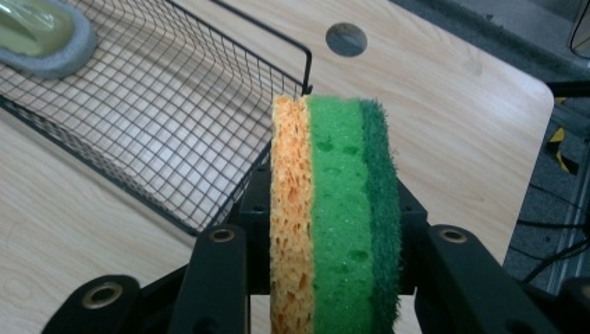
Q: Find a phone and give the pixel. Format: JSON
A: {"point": null}
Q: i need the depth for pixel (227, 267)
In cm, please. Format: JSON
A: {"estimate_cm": 6.2}
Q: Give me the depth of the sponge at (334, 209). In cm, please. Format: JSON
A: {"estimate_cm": 6.7}
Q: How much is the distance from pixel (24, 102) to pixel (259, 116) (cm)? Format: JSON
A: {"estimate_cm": 23.0}
